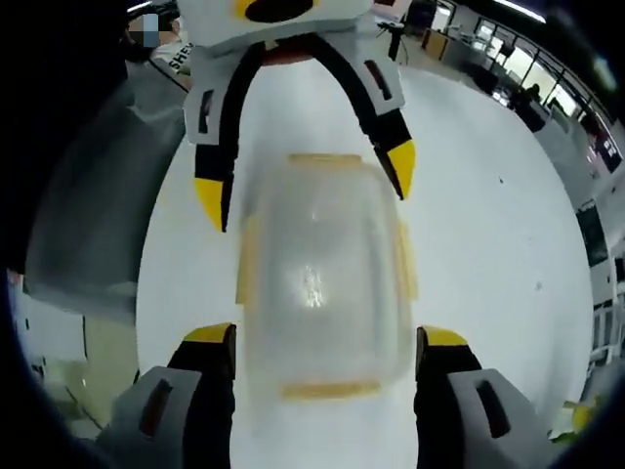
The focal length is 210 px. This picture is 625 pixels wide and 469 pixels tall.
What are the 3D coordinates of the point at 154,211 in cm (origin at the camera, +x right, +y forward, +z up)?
(-23.5, 22.4, 3.8)

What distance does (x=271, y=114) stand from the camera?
29.9cm

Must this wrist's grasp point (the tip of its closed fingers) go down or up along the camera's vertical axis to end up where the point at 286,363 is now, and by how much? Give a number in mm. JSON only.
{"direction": "down", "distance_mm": 64}

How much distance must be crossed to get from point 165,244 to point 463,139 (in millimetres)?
536

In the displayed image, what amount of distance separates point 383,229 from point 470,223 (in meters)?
0.139

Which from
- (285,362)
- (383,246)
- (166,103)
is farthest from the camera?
(166,103)

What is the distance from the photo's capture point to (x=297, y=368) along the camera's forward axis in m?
0.166

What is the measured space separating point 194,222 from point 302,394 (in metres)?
0.225

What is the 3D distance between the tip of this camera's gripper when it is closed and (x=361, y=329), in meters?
0.071

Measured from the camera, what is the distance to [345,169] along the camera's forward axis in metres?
0.253

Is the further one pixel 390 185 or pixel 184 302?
pixel 390 185

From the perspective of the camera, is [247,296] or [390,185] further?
[390,185]

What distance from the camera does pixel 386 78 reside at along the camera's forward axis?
3.33 inches

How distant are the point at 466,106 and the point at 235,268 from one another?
662 millimetres

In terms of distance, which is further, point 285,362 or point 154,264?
point 154,264

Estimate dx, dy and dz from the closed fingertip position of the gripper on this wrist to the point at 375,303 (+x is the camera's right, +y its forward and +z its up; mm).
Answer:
(44, 65, -9)

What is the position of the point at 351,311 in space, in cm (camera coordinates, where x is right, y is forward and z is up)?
(3.0, 19.0, -7.1)

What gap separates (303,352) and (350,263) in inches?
3.93

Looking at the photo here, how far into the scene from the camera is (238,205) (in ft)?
0.753

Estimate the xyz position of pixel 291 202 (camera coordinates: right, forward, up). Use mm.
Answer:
(-32, 232, 40)

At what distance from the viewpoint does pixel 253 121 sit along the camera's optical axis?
0.292 meters

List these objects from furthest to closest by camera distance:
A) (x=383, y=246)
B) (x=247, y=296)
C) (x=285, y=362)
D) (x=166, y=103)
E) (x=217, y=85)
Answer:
(x=166, y=103) > (x=383, y=246) > (x=247, y=296) > (x=285, y=362) > (x=217, y=85)

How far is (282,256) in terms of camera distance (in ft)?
0.683

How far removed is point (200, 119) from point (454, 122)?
477mm

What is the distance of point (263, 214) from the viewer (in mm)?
226

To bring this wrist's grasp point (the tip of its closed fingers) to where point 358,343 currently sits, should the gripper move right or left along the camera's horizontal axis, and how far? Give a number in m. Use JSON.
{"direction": "right", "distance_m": 0.026}

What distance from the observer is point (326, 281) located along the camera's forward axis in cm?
20.0
